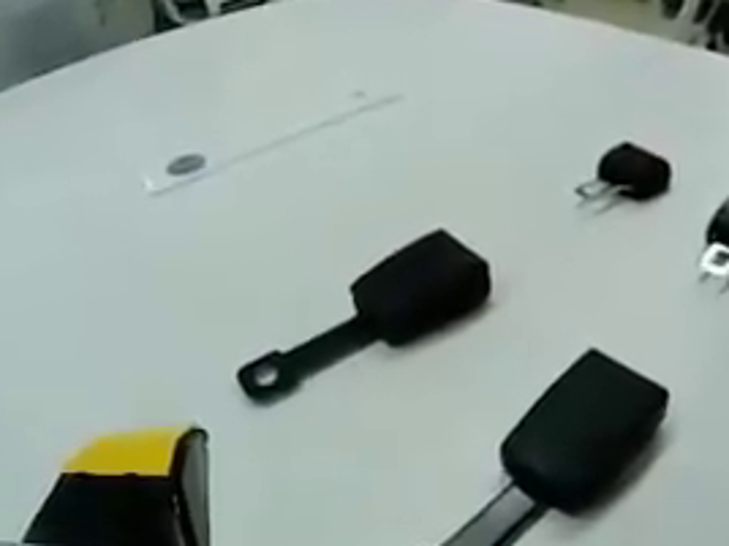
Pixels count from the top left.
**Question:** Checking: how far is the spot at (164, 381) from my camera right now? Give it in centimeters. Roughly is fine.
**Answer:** 33 cm.

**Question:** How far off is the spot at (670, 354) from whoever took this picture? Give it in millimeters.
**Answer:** 294 mm.

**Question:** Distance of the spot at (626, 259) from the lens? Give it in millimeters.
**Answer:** 363 mm.

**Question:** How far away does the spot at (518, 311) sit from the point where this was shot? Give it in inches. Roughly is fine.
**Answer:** 13 in.

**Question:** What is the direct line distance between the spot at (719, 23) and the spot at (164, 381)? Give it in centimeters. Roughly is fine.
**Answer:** 235 cm.

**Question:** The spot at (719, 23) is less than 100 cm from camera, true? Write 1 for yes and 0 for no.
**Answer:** 0

